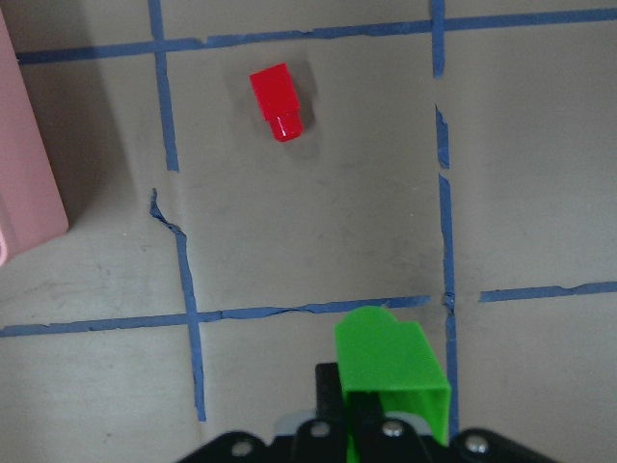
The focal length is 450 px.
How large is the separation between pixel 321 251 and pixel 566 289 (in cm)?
23.0

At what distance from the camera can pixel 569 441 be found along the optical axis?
435 millimetres

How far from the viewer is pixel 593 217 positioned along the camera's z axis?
0.40m

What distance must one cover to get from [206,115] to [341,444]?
13.09 inches

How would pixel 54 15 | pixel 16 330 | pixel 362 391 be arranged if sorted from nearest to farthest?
pixel 362 391 < pixel 54 15 < pixel 16 330

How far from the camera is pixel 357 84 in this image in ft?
1.26

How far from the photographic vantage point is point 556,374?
425 millimetres

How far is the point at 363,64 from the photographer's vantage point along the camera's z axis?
38.3 cm

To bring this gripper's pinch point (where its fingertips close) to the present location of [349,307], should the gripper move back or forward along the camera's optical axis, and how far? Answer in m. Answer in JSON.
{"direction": "forward", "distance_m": 0.253}

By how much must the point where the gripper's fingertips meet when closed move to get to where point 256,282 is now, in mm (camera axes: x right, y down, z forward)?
(-61, -12, 249)

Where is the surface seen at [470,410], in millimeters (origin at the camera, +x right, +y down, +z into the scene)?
(154, 171, 429)

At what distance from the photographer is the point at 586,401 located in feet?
1.41

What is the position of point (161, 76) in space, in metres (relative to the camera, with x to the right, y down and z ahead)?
(-0.127, -0.132, 0.382)

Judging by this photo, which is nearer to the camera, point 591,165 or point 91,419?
point 591,165

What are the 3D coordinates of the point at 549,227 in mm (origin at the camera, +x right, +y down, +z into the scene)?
(216, -4, 405)

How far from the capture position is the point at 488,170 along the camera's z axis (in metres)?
0.40

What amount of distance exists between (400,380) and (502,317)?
317 millimetres

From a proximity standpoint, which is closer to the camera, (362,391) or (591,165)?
(362,391)

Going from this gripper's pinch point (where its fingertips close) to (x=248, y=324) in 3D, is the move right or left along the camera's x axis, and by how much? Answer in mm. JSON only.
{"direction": "left", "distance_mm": 69}

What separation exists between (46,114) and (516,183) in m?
0.41

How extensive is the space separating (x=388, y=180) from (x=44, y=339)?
348 mm

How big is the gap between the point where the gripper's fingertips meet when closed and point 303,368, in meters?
0.27

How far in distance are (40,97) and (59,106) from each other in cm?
1.7

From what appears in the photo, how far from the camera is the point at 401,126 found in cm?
39.1

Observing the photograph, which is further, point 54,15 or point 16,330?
point 16,330

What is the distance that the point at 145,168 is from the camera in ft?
1.29

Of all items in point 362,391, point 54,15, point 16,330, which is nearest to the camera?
point 362,391
